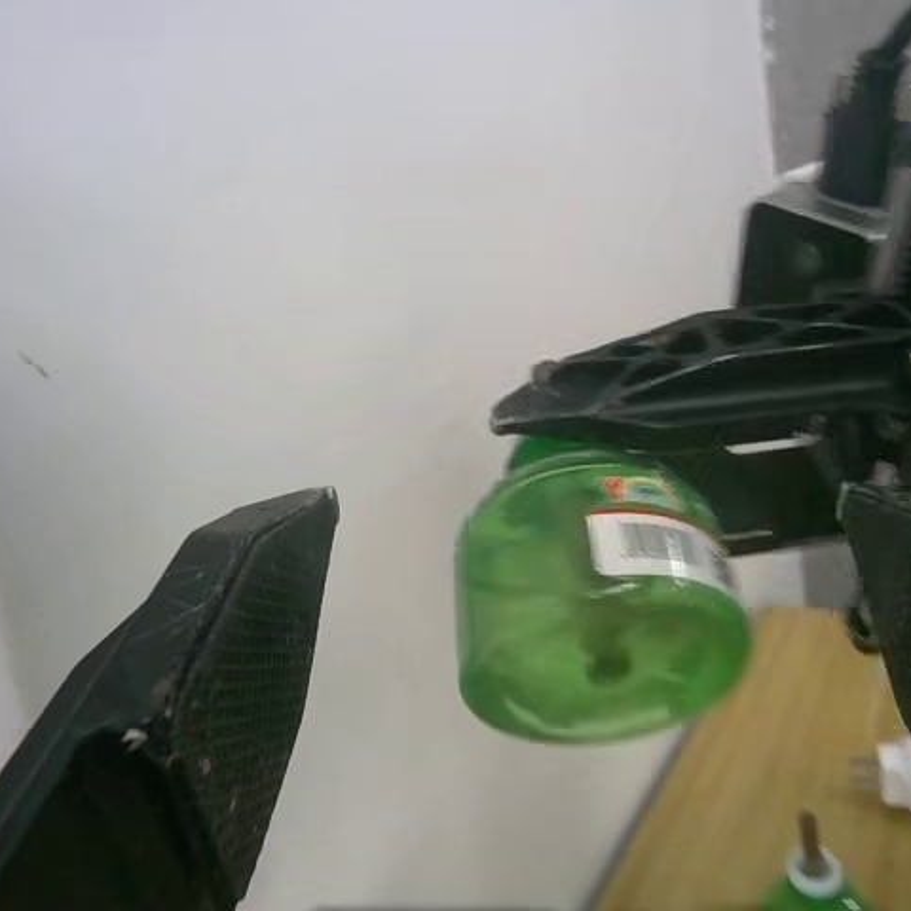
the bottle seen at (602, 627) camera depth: 11 cm
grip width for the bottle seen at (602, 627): 4 cm
